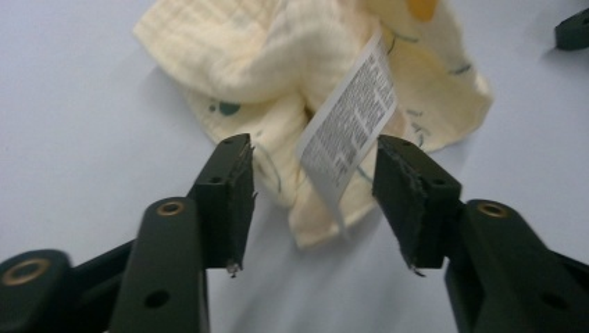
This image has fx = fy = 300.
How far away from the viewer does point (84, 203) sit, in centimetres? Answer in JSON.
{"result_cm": 13.8}
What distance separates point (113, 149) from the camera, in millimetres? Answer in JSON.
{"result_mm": 150}
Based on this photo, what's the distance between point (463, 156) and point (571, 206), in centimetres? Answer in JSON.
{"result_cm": 5.2}
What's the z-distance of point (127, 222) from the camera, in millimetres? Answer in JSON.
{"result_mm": 135}
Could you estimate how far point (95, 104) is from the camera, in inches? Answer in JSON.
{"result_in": 6.3}
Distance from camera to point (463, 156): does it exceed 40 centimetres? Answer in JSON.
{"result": false}
